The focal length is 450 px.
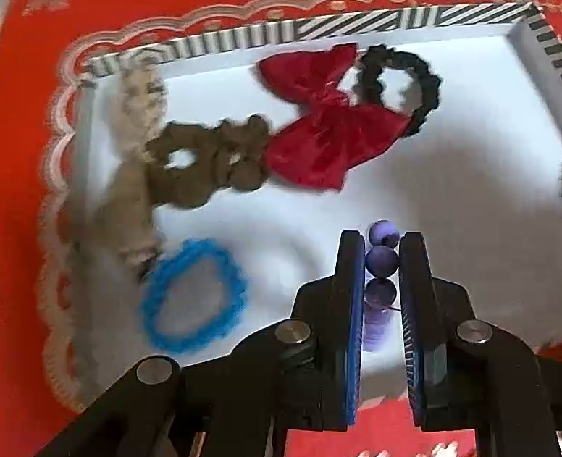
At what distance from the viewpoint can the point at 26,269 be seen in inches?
10.21

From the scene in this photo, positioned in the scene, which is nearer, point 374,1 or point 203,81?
point 203,81

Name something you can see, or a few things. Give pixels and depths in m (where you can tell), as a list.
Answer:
- purple bead bracelet (382, 256)
- black scrunchie (403, 85): 0.280 m
- brown scrunchie (211, 161): 0.252 m
- red bow (326, 117): 0.254 m
- beige fuzzy band (135, 139)
- blue coil band (193, 305)

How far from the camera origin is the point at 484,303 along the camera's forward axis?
0.229 meters

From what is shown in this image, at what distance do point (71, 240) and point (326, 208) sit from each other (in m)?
0.146

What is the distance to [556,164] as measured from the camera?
25.3 cm

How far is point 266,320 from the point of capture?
0.237m

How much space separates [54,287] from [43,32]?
0.226 meters

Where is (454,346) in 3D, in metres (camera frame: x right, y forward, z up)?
(0.029, 0.073, -0.022)

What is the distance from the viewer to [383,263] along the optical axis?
12.1 cm

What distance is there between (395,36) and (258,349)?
0.880 feet

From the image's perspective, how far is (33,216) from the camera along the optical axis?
271 millimetres

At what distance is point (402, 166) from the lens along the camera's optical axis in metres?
0.261

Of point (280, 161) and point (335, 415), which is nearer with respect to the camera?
point (335, 415)

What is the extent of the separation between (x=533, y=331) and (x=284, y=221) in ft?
0.511

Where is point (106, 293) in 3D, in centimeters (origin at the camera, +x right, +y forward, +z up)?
(-10.3, 24.7, -4.1)

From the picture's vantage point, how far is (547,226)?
24.0cm
